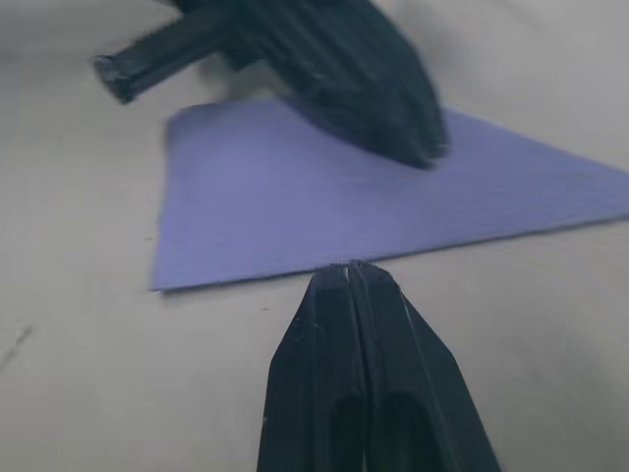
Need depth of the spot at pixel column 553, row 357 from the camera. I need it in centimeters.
9.0 cm
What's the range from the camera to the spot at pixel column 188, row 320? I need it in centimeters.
10.3 cm
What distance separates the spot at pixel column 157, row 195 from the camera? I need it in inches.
5.0 in
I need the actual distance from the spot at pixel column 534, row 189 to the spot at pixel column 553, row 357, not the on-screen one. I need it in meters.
0.047 m
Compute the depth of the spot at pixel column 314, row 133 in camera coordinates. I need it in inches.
5.0 in
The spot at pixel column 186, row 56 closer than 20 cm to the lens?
yes
